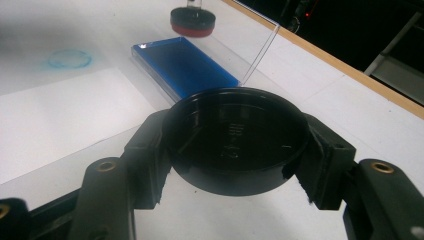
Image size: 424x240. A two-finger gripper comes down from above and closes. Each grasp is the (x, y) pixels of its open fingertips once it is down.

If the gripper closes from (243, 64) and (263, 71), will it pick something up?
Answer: Yes

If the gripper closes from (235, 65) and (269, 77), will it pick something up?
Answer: Yes

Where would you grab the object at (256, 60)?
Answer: [[243, 66], [260, 73]]

